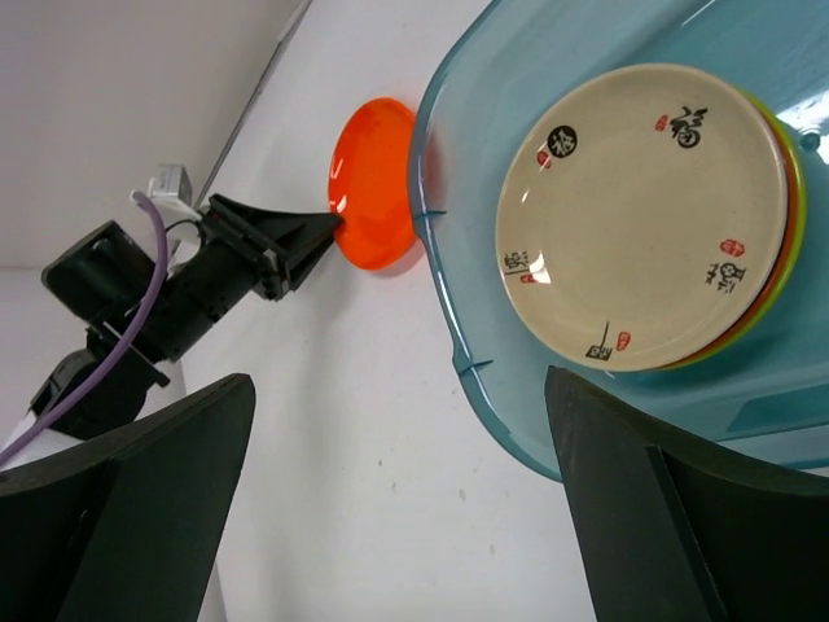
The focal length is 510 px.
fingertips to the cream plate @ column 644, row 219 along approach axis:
11.8 centimeters
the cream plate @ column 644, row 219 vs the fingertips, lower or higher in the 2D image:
higher
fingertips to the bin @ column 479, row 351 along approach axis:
8.9 centimeters
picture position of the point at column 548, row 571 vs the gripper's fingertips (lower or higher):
lower
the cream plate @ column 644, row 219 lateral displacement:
11.9 centimeters right
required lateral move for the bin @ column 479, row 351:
right
